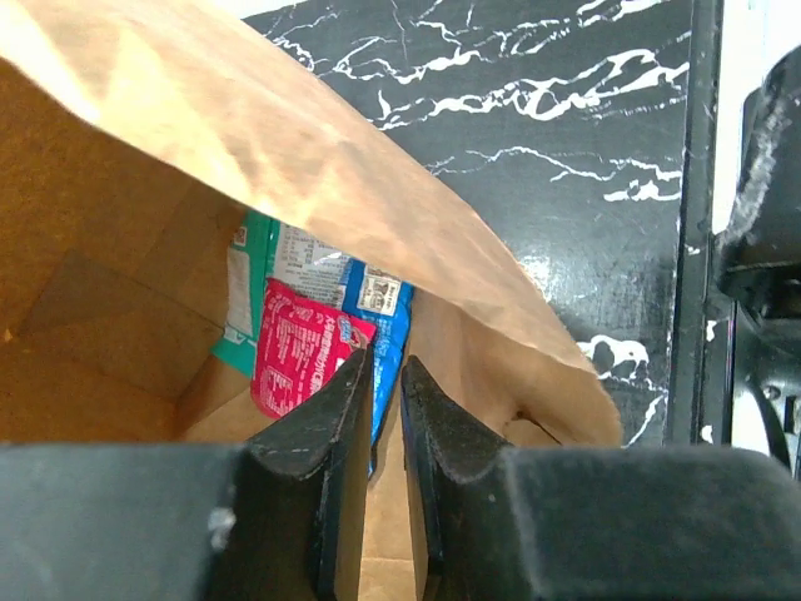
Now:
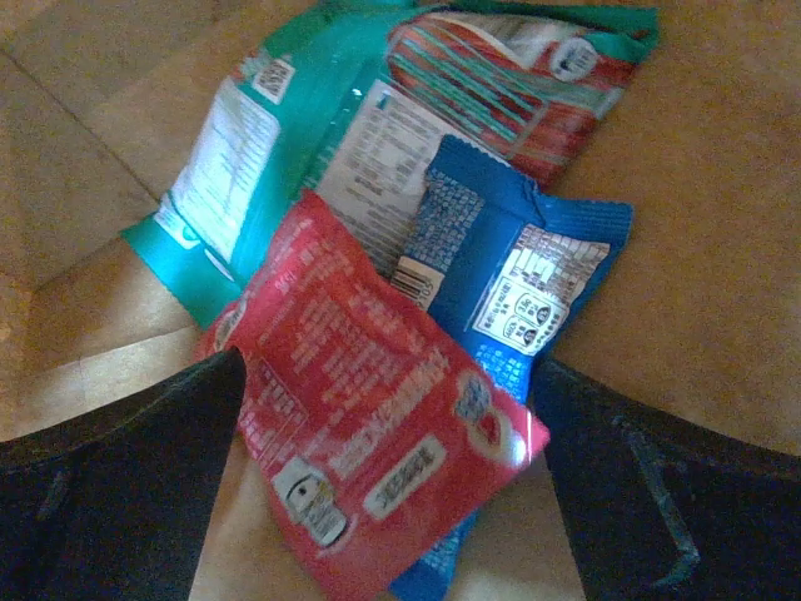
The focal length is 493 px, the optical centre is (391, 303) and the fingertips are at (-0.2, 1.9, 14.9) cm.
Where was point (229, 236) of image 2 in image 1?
[248, 321]
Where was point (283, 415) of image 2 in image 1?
[283, 388]
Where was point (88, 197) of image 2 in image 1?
[188, 339]
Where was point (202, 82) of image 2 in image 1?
[220, 257]
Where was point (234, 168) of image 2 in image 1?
[241, 286]
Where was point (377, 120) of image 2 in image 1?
[288, 233]
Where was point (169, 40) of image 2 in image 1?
[202, 245]
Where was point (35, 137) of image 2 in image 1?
[156, 317]
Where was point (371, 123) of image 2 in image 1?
[286, 235]
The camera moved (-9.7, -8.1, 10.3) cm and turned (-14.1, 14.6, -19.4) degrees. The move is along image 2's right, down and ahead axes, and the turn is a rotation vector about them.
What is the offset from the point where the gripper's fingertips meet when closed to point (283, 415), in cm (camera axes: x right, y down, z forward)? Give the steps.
Same point in image 1: (283, 388)
Lens distortion: small
Without the rotation = (283, 388) rotated by (14.1, -14.6, 19.4) degrees = (139, 202)
Disparity in y = 202 - 415 = -213 px
Pixels from centre = 202 - 303 = -101 px
Depth = (focal length * move down - pixels from centre * move ahead) / disparity = (493 * (-8.1) - (-101) * 10.3) / (-213) = (-3993.3 - (-1040.3)) / (-213) = -2953 / (-213) = 13.9 cm
Right of the camera = (x - centre x) * depth / focal length = (283 - 391) * 13.9 / 493 = -3.0 cm
Down from the camera = (y - centre y) * depth / focal length = (415 - 303) * 13.9 / 493 = 3.2 cm
From the fingertips = (right, down, depth) - fingertips = (-3.0, 3.2, 13.9) - (-0.2, 1.9, 14.9) = (-2.8, 1.3, -1.0) cm
Between the fingers? maybe
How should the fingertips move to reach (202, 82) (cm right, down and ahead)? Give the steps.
Same point in image 1: (220, 257)
Lens distortion: small
Without the rotation = (220, 257) rotated by (14.1, -14.6, 19.4) degrees = (99, 23)
Disparity in x = 99 - 202 = -103 px
Pixels from centre = 99 - 391 = -292 px
Depth = (focal length * move right - pixels from centre * move ahead) / disparity = (493 * (-9.7) - (-292) * 10.3) / (-103) = (-4782.1 - (-3007.6)) / (-103) = -1774.5 / (-103) = 17.2 cm
Right of the camera = (x - centre x) * depth / focal length = (202 - 391) * 17.2 / 493 = -6.6 cm
Down from the camera = (y - centre y) * depth / focal length = (82 - 303) * 17.2 / 493 = -7.7 cm
From the fingertips = (right, down, depth) - fingertips = (-6.6, -7.7, 17.2) - (-0.2, 1.9, 14.9) = (-6.4, -9.6, 2.3) cm
Between the fingers? no
